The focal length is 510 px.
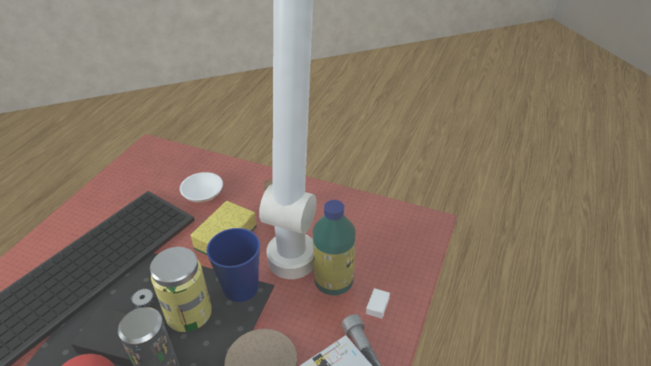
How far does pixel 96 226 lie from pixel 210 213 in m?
0.205

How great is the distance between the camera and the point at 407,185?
2448 mm

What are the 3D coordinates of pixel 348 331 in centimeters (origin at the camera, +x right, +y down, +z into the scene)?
(3.4, 22.0, 75.3)

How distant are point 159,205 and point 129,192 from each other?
0.316 feet

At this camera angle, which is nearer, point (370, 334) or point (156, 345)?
point (156, 345)

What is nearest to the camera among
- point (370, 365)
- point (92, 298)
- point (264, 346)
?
point (370, 365)

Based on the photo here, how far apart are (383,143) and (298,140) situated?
6.656ft

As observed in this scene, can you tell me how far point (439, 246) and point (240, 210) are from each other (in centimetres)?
36.5

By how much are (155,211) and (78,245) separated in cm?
14.1

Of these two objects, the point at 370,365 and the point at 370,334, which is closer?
the point at 370,365

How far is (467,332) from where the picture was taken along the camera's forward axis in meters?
1.833

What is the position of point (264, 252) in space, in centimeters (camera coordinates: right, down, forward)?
(-10.7, 12.3, 89.8)

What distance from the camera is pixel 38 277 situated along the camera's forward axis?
0.838m

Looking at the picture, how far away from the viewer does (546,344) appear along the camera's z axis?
70.67 inches

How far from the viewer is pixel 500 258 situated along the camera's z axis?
2.098 meters

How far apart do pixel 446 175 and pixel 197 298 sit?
194.3cm

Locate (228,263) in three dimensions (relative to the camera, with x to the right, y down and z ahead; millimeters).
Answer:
(-159, 133, 831)

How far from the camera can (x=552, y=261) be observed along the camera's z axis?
2.084 metres

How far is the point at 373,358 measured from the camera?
714 millimetres

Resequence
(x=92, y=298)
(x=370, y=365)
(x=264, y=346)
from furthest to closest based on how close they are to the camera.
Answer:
(x=92, y=298)
(x=264, y=346)
(x=370, y=365)

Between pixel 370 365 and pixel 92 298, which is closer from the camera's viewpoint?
pixel 370 365

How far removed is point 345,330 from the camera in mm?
755

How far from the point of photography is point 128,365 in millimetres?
725
